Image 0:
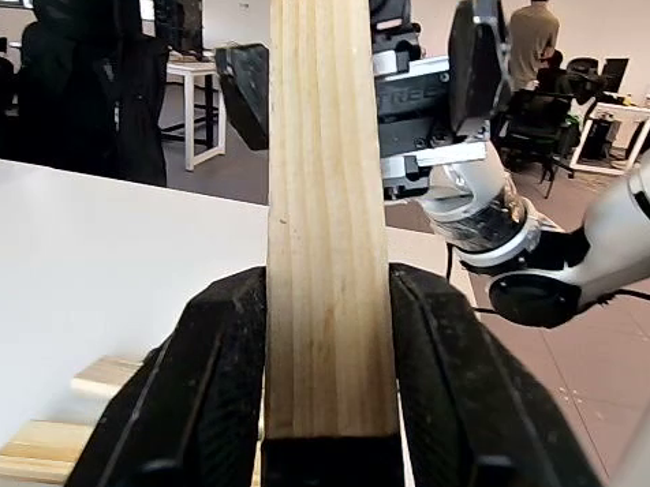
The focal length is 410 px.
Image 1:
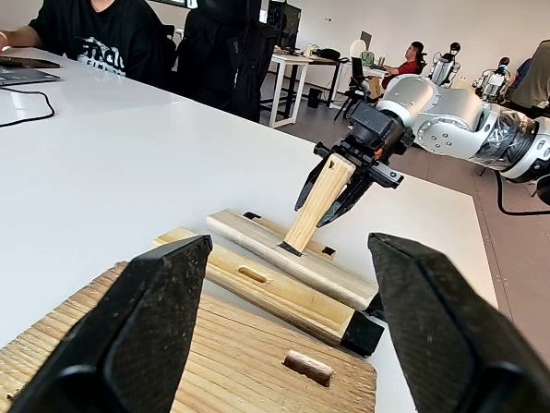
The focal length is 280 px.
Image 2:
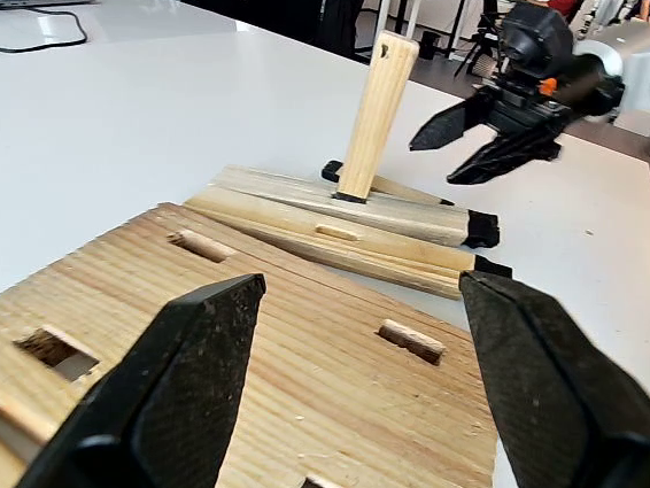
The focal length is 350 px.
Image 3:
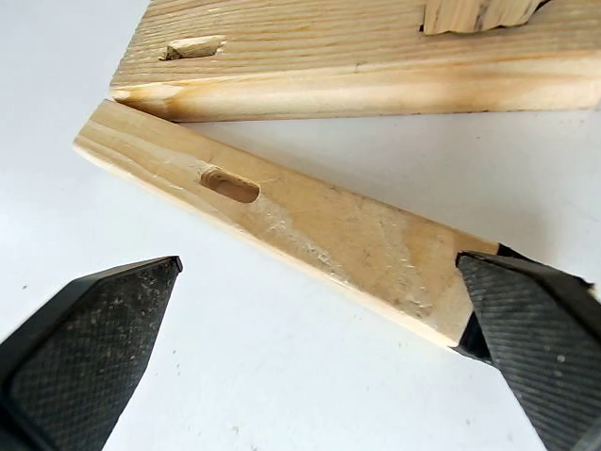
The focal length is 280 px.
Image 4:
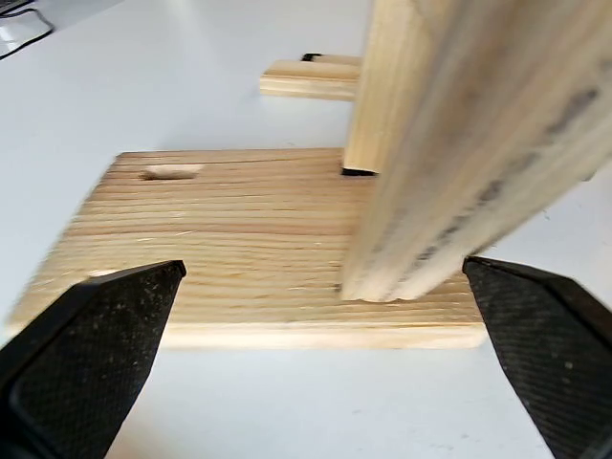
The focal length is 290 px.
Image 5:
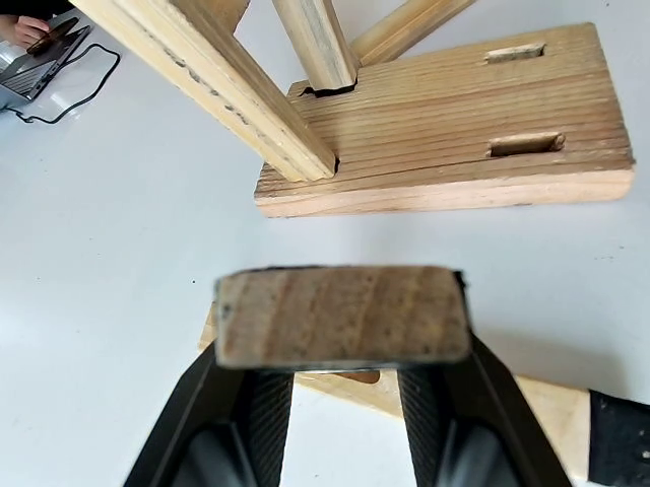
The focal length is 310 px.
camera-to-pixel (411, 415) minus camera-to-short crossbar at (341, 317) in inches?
1.0 inches

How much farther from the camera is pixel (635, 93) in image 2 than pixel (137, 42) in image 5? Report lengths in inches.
4.7 inches

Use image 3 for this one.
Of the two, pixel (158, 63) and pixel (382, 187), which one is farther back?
pixel (158, 63)

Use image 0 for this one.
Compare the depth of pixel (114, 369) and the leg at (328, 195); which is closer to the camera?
the leg at (328, 195)

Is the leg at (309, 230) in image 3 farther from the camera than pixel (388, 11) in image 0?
no

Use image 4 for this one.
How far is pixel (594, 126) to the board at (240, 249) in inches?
5.7 inches

